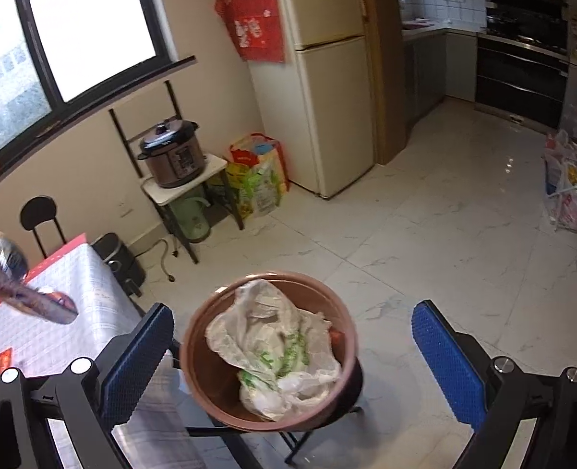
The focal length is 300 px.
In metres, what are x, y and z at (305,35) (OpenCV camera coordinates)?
(0.073, -0.863, 1.074)

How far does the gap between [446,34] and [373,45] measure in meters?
1.448

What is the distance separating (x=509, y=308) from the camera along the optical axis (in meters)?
0.973

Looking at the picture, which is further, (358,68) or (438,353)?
(358,68)

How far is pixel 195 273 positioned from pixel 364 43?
1.519 metres

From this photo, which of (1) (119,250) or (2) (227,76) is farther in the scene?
(2) (227,76)

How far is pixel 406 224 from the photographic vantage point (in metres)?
1.451

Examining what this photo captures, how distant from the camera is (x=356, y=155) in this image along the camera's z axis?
1.678 meters

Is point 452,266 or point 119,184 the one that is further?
point 119,184

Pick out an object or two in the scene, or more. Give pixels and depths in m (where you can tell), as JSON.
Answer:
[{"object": "small stand", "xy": [169, 195], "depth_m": 1.267}, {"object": "bin", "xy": [206, 375], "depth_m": 0.411}, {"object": "fridge", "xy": [321, 68], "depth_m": 1.213}, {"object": "chair", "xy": [40, 217], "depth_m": 0.906}, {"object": "bag", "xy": [278, 361], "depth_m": 0.447}, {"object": "can", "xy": [11, 258]}]

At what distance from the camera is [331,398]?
1.066 feet

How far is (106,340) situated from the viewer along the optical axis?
0.364 m

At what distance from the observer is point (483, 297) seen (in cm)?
105.3

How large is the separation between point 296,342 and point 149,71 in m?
1.601

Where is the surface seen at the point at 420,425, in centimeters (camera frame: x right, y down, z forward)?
(43.9, 65.2, 77.2)

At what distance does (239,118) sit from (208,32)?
590 mm

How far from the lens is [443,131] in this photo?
2057 millimetres

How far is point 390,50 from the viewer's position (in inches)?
54.85
